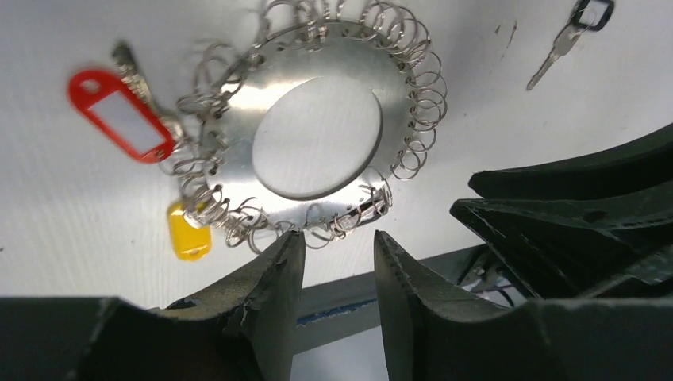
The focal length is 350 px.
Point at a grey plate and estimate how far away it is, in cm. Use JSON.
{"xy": [349, 59], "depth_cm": 17.1}
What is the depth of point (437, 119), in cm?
22.8
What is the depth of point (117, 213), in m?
0.168
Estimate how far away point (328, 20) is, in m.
0.153
